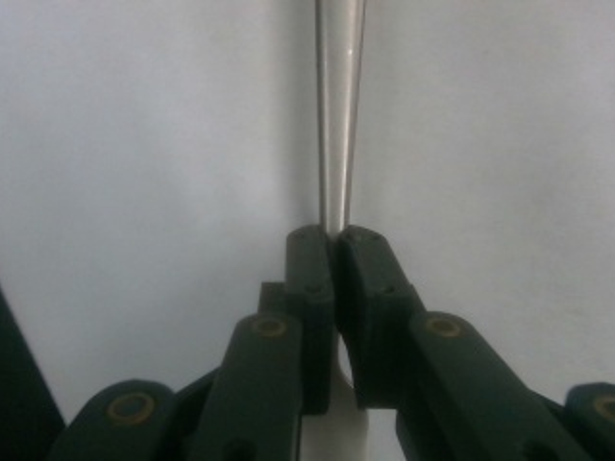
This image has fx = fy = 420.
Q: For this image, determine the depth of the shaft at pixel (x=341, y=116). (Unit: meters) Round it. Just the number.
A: 0.08
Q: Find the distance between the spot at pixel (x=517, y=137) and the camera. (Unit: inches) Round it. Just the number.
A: 5
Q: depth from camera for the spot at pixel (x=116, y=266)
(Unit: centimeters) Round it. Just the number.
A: 12
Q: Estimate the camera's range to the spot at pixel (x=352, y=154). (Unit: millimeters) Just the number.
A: 87
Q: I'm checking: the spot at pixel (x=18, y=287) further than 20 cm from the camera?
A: Nope
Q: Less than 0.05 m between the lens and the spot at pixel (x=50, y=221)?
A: Nope
